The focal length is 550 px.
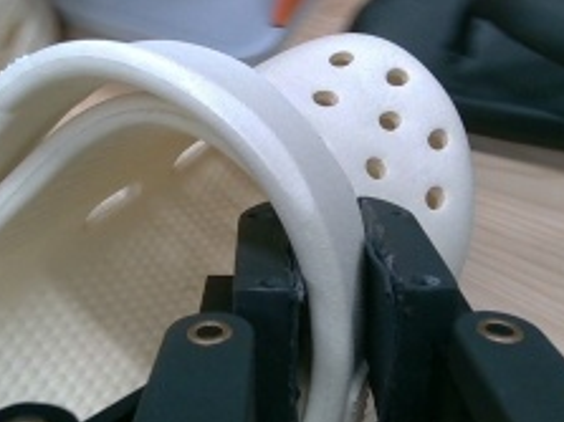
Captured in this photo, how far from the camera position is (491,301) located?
0.222 meters

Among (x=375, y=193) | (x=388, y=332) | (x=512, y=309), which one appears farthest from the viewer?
(x=512, y=309)

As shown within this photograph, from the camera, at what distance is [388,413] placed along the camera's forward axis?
0.259 feet

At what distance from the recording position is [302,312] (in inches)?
3.20

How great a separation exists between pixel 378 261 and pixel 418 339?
1.4 cm

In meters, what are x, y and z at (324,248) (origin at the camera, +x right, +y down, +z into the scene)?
(0.006, 0.006, 0.081)

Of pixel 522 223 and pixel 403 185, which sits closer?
pixel 403 185

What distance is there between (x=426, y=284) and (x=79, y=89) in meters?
0.065

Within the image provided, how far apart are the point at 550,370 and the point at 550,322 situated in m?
0.172

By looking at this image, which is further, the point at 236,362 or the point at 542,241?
the point at 542,241

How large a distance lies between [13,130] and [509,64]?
0.234 metres

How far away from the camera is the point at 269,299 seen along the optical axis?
7.6 centimetres

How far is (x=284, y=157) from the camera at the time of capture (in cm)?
8.1

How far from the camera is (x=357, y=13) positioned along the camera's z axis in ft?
0.925

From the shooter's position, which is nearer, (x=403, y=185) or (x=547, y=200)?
(x=403, y=185)

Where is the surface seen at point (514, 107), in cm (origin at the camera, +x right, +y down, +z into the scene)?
(10.4, -4.6, 24.7)

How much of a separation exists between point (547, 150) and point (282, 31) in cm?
14.6

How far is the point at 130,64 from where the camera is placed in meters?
0.086

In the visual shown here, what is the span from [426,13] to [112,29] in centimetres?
17.3

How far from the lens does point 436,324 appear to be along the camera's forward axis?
0.248 ft

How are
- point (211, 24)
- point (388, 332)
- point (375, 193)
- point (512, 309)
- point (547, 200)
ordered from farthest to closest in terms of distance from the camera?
1. point (211, 24)
2. point (547, 200)
3. point (512, 309)
4. point (375, 193)
5. point (388, 332)

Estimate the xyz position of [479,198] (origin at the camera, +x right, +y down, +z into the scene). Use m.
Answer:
(0.088, -0.006, 0.247)

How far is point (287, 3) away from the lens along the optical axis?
29.0cm
